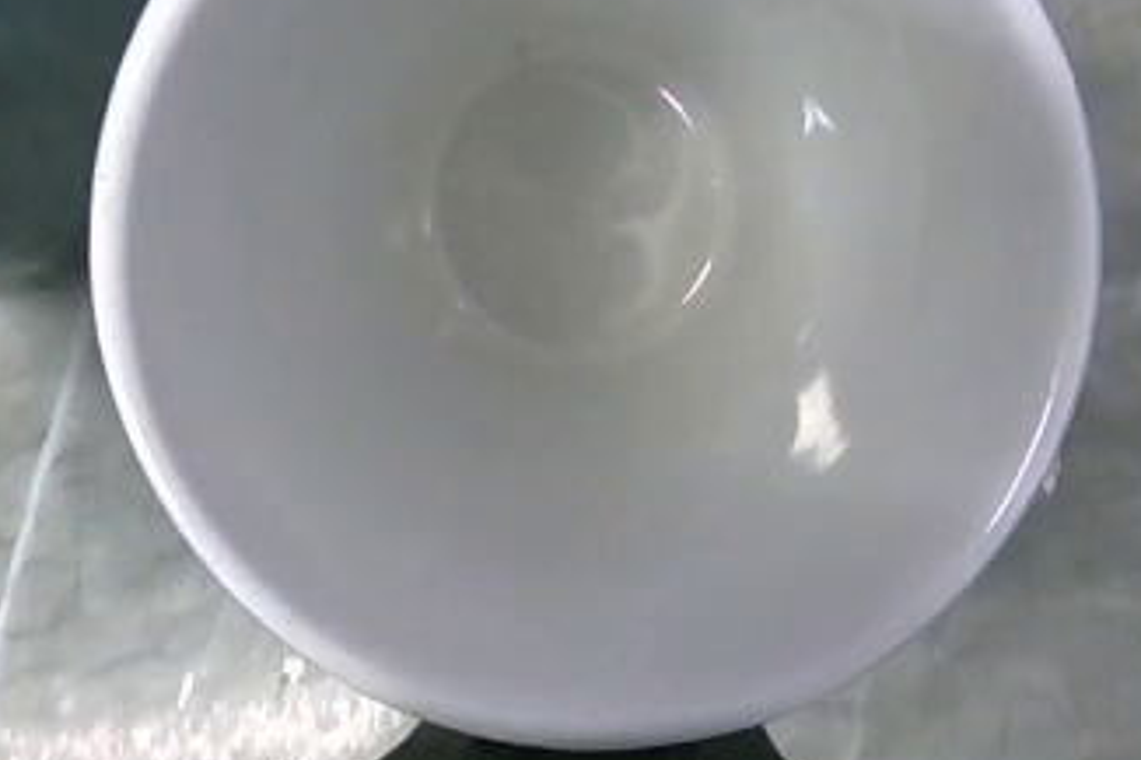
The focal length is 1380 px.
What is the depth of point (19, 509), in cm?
22.4
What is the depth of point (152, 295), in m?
0.095
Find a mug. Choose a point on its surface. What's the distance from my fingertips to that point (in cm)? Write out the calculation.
Where the fingertips would meet: pixel (603, 668), depth ≈ 14.9 cm
Mug: pixel (600, 222), depth ≈ 16.9 cm
Forward = object depth - fingertip depth = 16.9 - 14.9 = 2.0 cm
Right of the fingertips ≈ -0.1 cm
Down from the fingertips ≈ -5.2 cm
Total distance = √(forward² + right² + down²) = √(2.0² + (-0.1)² + (-5.2)²) = 5.6 cm
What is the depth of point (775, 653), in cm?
9.8
